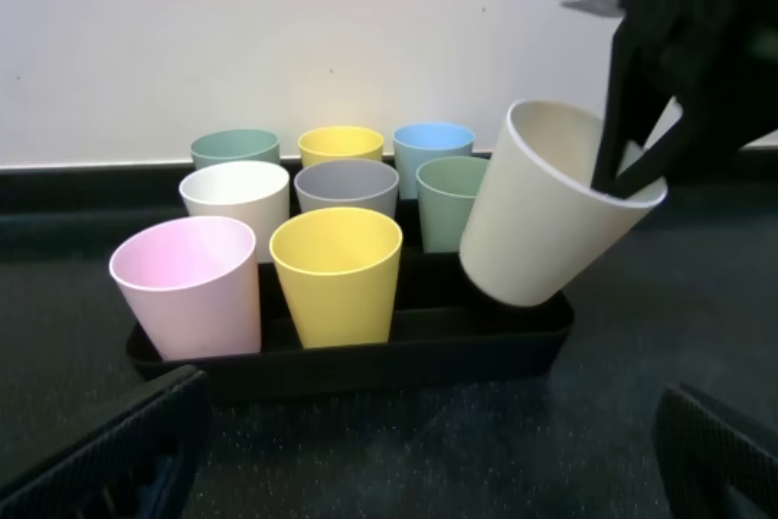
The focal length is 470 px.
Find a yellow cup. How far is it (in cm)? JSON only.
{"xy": [334, 274], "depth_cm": 23.6}
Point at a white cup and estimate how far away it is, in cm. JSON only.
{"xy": [546, 202], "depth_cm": 18.9}
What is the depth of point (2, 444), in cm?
25.3
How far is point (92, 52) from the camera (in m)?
0.401
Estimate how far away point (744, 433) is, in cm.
7.3
